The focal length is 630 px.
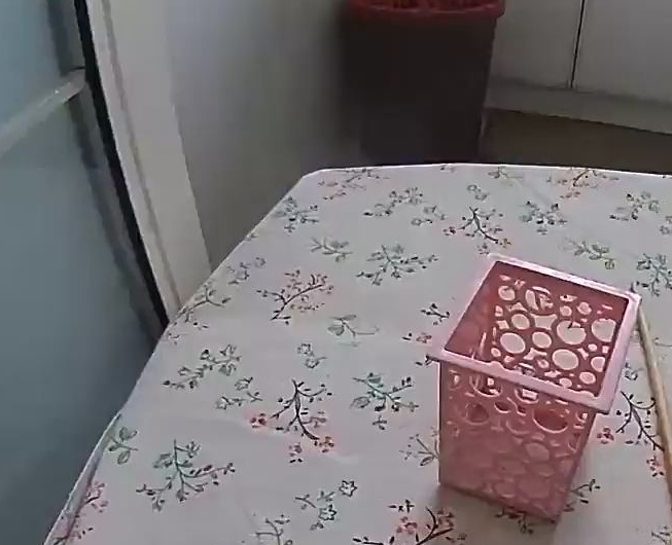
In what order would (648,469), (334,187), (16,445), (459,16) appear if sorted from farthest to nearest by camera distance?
1. (459,16)
2. (334,187)
3. (16,445)
4. (648,469)

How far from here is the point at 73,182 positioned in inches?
14.92

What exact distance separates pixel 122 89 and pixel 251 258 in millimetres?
171

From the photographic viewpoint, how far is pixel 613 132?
117.4cm

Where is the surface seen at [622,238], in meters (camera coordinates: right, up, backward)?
(0.221, 0.032, -0.462)

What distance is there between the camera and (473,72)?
3.255ft

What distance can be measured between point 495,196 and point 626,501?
0.29 meters

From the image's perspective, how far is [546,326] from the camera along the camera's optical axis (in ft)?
1.00

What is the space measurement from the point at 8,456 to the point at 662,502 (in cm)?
37.0

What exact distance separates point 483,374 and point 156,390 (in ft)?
0.77

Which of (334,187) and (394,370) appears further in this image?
(334,187)

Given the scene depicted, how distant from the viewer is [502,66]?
119.2 cm

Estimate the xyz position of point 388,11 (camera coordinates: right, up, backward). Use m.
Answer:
(0.058, 0.397, -0.911)

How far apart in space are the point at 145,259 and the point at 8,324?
0.13 metres

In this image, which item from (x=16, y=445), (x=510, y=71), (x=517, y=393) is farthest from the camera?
(x=510, y=71)

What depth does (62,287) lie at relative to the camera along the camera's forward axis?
378 millimetres

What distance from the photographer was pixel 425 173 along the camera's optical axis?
0.56m

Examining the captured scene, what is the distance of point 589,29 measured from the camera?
1.08 m

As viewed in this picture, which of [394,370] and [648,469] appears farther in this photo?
[394,370]

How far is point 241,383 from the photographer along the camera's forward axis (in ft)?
1.30

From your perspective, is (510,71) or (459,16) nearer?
(459,16)

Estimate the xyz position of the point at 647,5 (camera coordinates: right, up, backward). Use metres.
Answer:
(0.530, 0.521, -1.004)

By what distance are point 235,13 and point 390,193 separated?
0.36 meters
